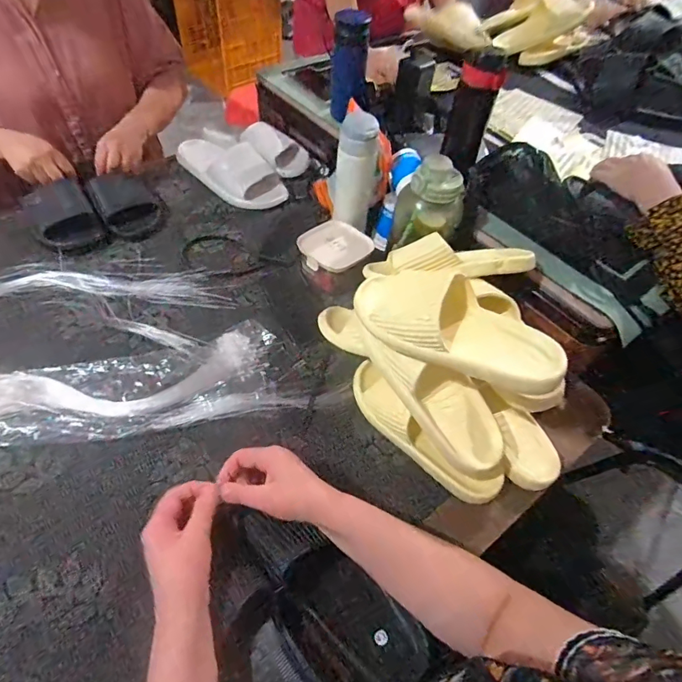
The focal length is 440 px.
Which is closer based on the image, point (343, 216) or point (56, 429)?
point (56, 429)

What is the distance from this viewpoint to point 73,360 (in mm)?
627

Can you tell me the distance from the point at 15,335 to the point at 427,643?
26.67 inches

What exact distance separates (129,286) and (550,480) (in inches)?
27.12

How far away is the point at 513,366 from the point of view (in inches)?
19.28

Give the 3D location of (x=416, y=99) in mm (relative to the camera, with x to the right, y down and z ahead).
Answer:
(151, -482, 883)

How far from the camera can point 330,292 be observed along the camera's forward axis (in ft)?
2.500

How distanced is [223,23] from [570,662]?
2884mm

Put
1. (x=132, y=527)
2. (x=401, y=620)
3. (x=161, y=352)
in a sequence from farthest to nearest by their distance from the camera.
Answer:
(x=161, y=352) > (x=132, y=527) > (x=401, y=620)

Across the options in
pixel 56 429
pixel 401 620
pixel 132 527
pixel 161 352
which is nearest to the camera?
pixel 401 620

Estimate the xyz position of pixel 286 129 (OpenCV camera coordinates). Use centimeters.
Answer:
(-13.1, -50.2, 104.5)

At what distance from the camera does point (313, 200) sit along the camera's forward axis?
90.5 cm

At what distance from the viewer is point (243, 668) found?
40.9 centimetres

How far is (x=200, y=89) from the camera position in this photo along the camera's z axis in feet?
7.359

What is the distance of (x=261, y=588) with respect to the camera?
0.445m

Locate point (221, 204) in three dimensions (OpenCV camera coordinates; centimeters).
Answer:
(-24.0, -27.4, 87.9)

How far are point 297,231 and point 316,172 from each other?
25.0 cm

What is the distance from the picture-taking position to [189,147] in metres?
0.946

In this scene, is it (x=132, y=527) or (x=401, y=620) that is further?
(x=132, y=527)

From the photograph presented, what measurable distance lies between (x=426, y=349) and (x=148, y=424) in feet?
1.210

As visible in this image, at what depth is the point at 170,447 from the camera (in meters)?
0.559

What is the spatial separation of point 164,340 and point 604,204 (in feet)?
2.443

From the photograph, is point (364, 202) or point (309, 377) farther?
point (364, 202)
